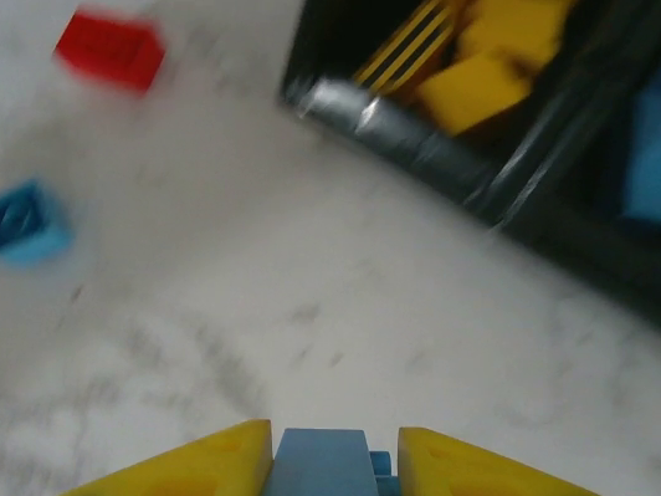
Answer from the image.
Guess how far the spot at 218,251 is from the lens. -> 248 mm
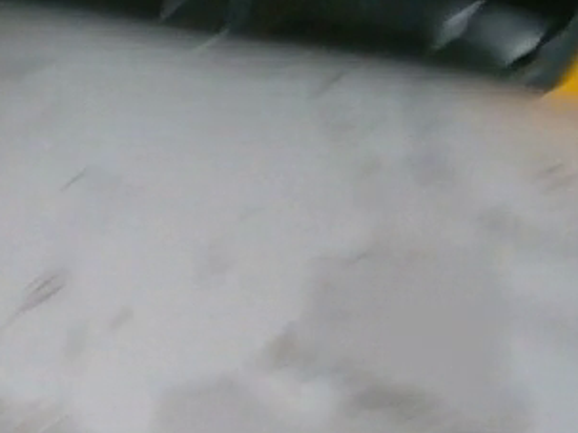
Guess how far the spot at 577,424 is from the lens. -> 305 mm
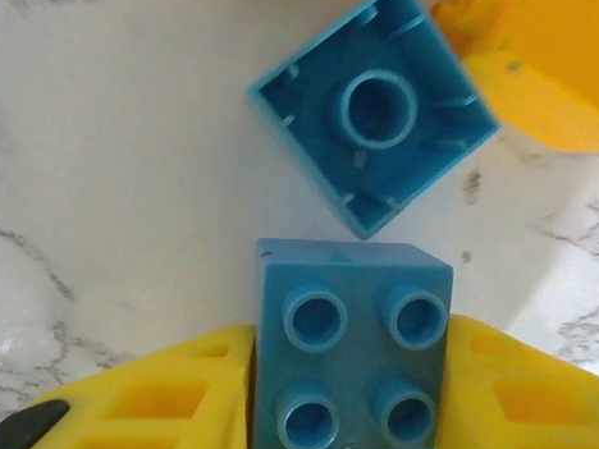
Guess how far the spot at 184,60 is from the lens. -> 96 mm
